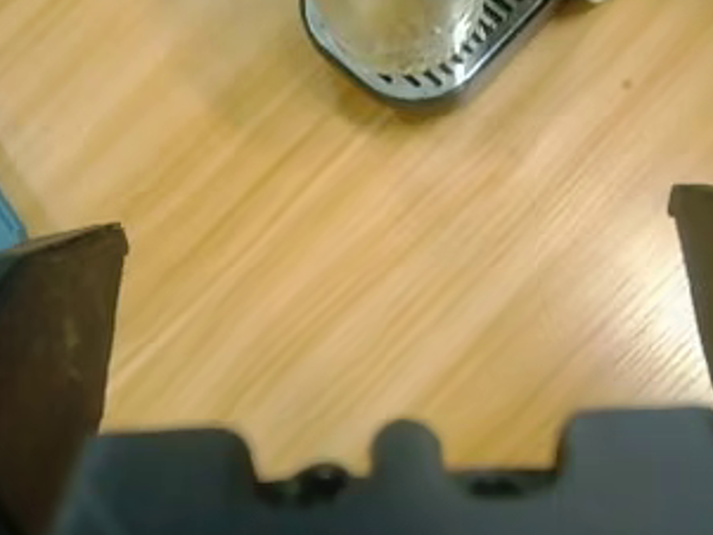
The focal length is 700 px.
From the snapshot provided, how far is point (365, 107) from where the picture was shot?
0.302 meters

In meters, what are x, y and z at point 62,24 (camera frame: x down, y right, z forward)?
(-0.110, -0.132, 0.329)

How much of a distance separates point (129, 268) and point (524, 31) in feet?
0.619

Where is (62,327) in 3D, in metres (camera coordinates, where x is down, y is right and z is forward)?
(0.009, -0.041, 0.102)

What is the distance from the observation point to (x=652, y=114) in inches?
11.25

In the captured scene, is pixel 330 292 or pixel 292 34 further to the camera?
pixel 292 34

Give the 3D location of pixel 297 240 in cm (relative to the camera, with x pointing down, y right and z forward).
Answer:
(-1.1, -2.4, 29.4)

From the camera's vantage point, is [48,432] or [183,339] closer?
[48,432]

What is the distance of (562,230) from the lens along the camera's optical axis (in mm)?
280

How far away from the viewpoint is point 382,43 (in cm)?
25.8

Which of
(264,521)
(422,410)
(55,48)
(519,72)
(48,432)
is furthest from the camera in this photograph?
(55,48)

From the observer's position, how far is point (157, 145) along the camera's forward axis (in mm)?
311

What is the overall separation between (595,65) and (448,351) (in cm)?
13.7

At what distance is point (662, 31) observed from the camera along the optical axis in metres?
0.293

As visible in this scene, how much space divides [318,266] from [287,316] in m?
0.024

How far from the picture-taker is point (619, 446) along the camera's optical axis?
0.054 metres

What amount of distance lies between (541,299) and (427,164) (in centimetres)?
7.3

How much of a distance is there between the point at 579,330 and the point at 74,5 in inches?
10.46

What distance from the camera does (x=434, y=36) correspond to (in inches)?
10.15

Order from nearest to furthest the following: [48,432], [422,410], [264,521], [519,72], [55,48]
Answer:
[264,521], [48,432], [422,410], [519,72], [55,48]

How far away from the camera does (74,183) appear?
312 mm

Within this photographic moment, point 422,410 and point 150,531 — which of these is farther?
point 422,410

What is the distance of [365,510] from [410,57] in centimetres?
23.6
